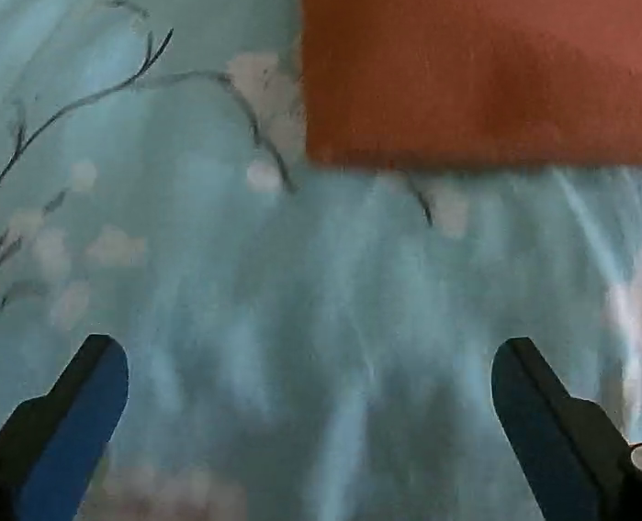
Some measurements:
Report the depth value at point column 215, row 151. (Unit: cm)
16 cm
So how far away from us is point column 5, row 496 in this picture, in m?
0.07 m
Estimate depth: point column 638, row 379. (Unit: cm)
15 cm
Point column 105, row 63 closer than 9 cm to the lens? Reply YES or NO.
NO
